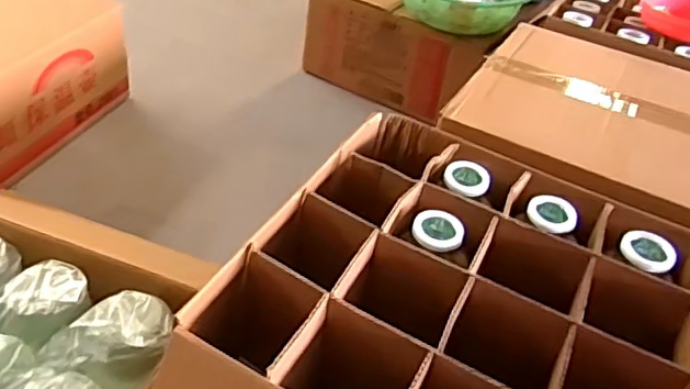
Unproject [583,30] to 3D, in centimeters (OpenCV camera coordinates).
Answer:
(50.8, -35.5, 132.5)

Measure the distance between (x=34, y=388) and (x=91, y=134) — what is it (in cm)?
85.2

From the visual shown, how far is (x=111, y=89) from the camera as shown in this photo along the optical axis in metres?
1.456

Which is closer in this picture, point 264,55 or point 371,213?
point 371,213

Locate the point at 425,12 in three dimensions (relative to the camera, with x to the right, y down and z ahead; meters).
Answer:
(0.198, -0.455, 1.519)

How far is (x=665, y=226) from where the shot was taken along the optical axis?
0.829 m

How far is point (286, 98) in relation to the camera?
5.741 ft

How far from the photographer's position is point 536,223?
0.816 m

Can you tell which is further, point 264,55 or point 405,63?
point 264,55

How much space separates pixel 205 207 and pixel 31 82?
0.422 m

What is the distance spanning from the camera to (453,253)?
762 millimetres

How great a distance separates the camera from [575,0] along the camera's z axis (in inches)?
58.06

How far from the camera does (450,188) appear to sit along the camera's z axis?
84.9cm

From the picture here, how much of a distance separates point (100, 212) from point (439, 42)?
923 mm

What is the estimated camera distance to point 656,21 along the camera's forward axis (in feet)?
4.514

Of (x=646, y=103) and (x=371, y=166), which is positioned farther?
(x=646, y=103)

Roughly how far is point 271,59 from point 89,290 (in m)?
1.223

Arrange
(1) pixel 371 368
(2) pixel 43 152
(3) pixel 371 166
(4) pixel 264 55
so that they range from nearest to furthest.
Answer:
(1) pixel 371 368 → (3) pixel 371 166 → (2) pixel 43 152 → (4) pixel 264 55

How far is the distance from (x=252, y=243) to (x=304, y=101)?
1.094 m

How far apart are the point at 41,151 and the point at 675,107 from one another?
48.42 inches

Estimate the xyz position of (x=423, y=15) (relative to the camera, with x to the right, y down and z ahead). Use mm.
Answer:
(197, -450, 1532)

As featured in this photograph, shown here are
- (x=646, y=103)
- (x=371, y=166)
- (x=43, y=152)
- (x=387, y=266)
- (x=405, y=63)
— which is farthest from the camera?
(x=405, y=63)

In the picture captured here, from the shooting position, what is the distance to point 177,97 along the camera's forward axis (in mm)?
1649
